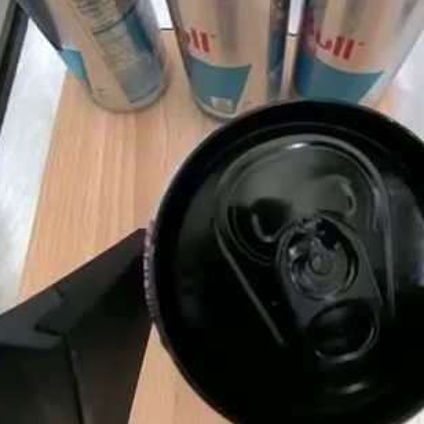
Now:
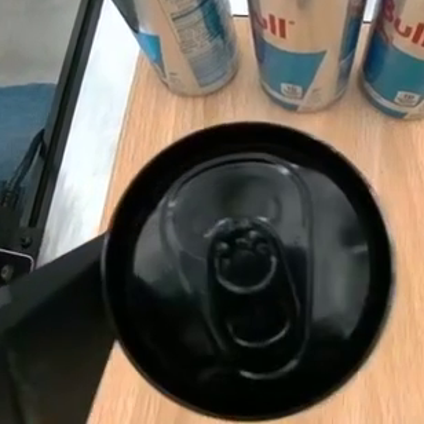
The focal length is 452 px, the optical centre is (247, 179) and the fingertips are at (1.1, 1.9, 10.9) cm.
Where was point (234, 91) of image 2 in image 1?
[167, 106]
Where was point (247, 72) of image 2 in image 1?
[178, 85]
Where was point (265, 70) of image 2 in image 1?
[194, 84]
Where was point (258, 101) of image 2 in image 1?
[191, 115]
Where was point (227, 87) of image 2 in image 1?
[159, 101]
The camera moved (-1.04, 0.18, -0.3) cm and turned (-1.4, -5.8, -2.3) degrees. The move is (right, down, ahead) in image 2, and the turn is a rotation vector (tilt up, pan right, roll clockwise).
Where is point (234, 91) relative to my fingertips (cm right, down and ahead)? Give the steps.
In image 1: (167, 106)
Lens distortion: small
Corrected for the turn = (167, 106) rotated by (1.4, 5.8, 2.3) degrees = (216, 93)
Disparity in x = 216 - 234 = -18 px
Pixels from centre = 216 - 247 = -31 px
Depth = (focal length * move right - pixels from centre * move ahead) / disparity = (452 * (-1.04) - (-31) * (-0.3)) / (-18) = (-470.08 - 9.3) / (-18) = -479.38 / (-18) = 26.6 cm
Right of the camera = (x - centre x) * depth / focal length = (234 - 247) * 26.6 / 452 = -0.8 cm
Down from the camera = (y - centre y) * depth / focal length = (91 - 179) * 26.6 / 452 = -5.2 cm
Offset = (right, down, depth) - fingertips = (-0.8, -5.2, 26.6) - (1.1, 1.9, 10.9) = (-1.9, -7.1, 15.7) cm
Is that point where the fingertips would close? no
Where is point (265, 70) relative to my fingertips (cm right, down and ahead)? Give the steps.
In image 1: (194, 84)
Lens distortion: small
Corrected for the turn = (194, 84) rotated by (1.4, 5.8, 2.3) degrees = (244, 72)
Disparity in x = 244 - 265 = -21 px
Pixels from centre = 244 - 247 = -3 px
Depth = (focal length * move right - pixels from centre * move ahead) / disparity = (452 * (-1.04) - (-3) * (-0.3)) / (-21) = (-470.08 - 0.9) / (-21) = -470.98 / (-21) = 22.4 cm
Right of the camera = (x - centre x) * depth / focal length = (265 - 247) * 22.4 / 452 = 0.9 cm
Down from the camera = (y - centre y) * depth / focal length = (70 - 179) * 22.4 / 452 = -5.4 cm
Offset = (right, down, depth) - fingertips = (0.9, -5.4, 22.4) - (1.1, 1.9, 10.9) = (-0.2, -7.3, 11.5) cm
Is that point where the fingertips would close? no
